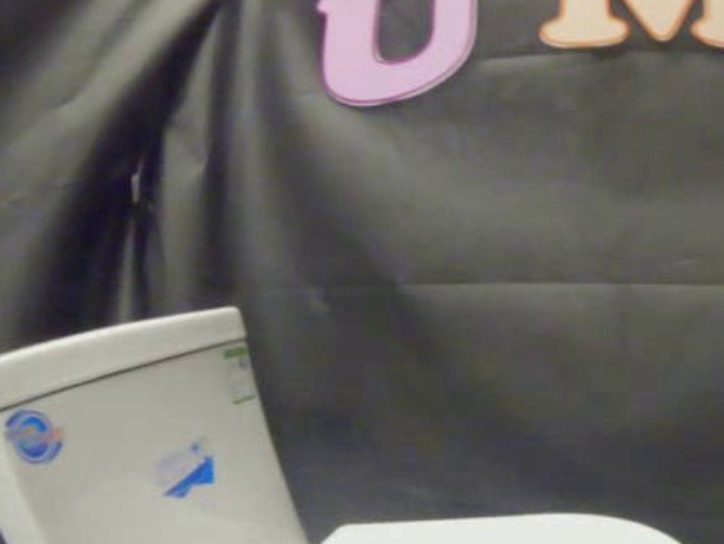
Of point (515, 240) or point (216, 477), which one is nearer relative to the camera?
point (216, 477)

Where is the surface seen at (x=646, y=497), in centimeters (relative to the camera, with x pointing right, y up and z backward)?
(36.7, -35.0, -60.2)

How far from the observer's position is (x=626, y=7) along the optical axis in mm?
651

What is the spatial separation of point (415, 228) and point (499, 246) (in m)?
0.128

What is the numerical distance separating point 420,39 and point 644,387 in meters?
0.703

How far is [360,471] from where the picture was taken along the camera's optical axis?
833 mm

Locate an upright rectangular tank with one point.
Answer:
(129, 479)

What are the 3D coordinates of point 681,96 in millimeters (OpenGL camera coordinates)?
(378, 291, -614)

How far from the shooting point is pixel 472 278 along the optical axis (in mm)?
732

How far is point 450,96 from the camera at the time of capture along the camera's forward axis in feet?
2.560

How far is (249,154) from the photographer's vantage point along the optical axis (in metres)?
0.948

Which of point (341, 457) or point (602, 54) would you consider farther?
point (341, 457)

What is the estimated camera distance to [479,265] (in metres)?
0.729

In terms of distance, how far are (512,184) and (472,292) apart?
173 millimetres

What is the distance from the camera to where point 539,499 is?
0.684m

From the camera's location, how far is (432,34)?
2.651ft

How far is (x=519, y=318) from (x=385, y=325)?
20.4 cm

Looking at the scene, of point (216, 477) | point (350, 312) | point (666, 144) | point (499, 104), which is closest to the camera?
point (216, 477)
